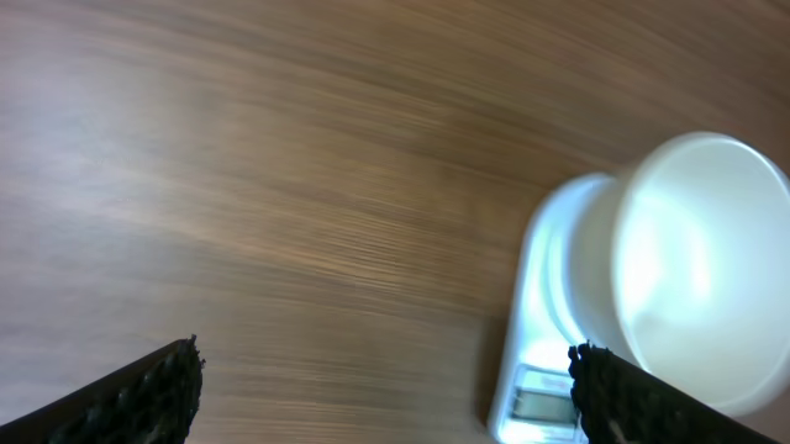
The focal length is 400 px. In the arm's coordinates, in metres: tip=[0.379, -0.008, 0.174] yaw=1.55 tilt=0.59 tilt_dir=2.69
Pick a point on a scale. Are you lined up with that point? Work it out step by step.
Scale: at (533, 417)
Where the gripper would land: (320, 292)
Gap right in the image ≈ 0.156 m
Gap up in the image ≈ -0.094 m
Image right, in the arm's axes = (cos(yaw), sin(yaw)) = (cos(1.55), sin(1.55)) = (0.021, 1.000)
Image up, in the arm's axes = (-sin(yaw), cos(yaw)) = (-1.000, 0.021)
Move = gap right × image right + gap up × image up = 0.156 × (0.021, 1.000) + (-0.094) × (-1.000, 0.021) = (0.097, 0.154) m
Goal = tip + move = (0.379, -0.008) + (0.097, 0.154) = (0.476, 0.146) m
Length of the move = √(0.097² + 0.154²) = 0.182 m
Lined up (within 0.02 m)? 0.182 ≥ 0.02, so no
